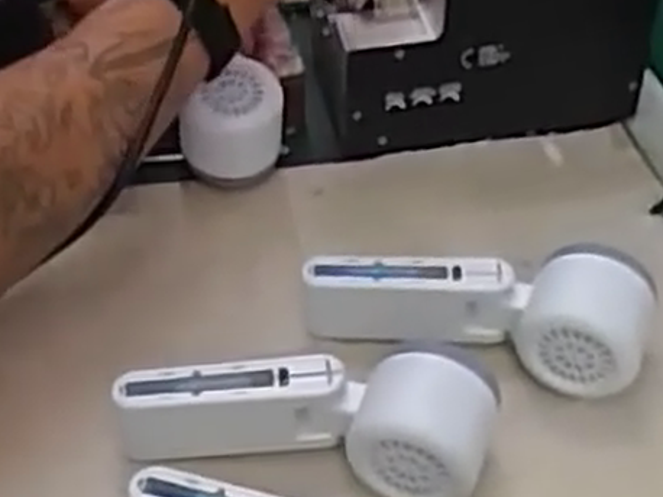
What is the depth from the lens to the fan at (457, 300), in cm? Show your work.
Edge pixels: (306, 320), (654, 320)
True size across the view ≈ 17.1 cm
Size in pixels = 654 - 306 = 348 px
Focal length ≈ 1140 px
Distance from the camera = focal length × true size / size in pixels = 1140 × 17.1 / 348 = 56.0 cm
